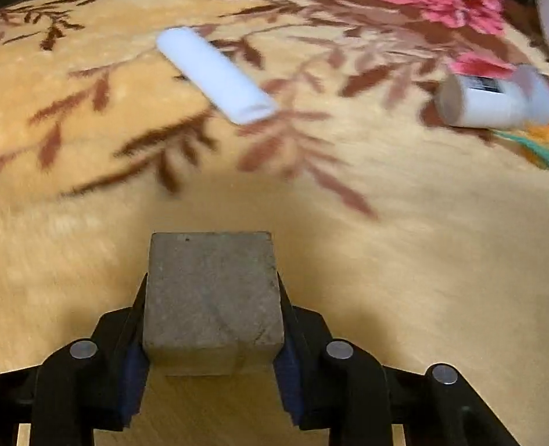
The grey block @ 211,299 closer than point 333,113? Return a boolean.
true

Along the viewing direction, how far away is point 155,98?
About 237 mm.

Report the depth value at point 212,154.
Looks like 210 mm.

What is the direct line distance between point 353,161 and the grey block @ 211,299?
I get 164 mm.

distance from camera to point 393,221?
Maybe 174 mm.

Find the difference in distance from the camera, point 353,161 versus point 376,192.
30 mm behind.

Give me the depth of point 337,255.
Roughly 154 mm.

